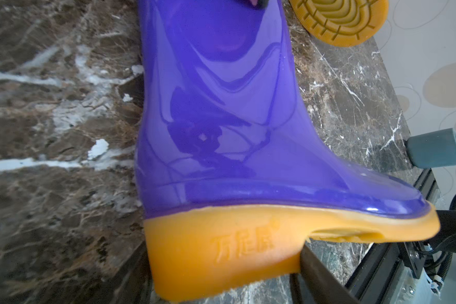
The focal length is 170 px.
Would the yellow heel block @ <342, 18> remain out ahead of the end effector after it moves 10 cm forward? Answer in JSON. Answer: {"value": true}
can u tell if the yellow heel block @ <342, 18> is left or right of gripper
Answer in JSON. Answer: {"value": "right"}
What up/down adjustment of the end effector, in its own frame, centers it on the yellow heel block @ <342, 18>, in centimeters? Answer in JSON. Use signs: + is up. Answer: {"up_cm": 13.2}
